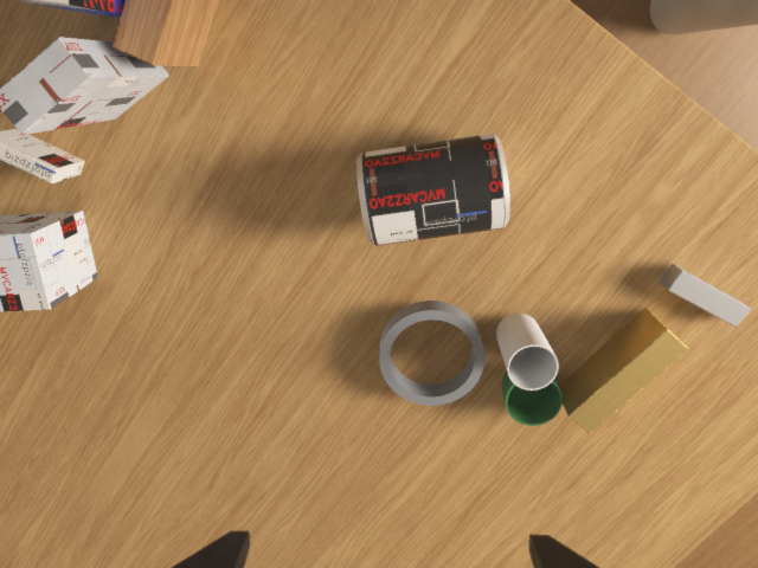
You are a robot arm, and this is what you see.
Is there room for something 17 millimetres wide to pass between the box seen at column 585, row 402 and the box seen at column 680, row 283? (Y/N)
Y
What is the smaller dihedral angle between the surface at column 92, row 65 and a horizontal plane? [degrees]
approx. 90°
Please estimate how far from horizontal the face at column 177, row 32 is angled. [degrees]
approx. 90°
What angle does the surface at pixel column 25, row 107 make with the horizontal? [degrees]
approx. 0°
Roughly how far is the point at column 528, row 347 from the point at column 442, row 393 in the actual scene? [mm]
approx. 89 millimetres
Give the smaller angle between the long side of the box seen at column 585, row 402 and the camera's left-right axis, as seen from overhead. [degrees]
approx. 49°
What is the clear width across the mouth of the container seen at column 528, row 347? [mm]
approx. 38 millimetres
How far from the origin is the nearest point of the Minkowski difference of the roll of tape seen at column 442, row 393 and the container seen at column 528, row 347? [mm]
approx. 14 millimetres
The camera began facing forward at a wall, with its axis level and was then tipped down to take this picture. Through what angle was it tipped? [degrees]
approx. 71°
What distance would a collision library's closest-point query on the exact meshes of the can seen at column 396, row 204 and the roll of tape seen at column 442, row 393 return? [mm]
approx. 69 millimetres
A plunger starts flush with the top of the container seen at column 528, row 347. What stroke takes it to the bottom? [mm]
approx. 63 millimetres
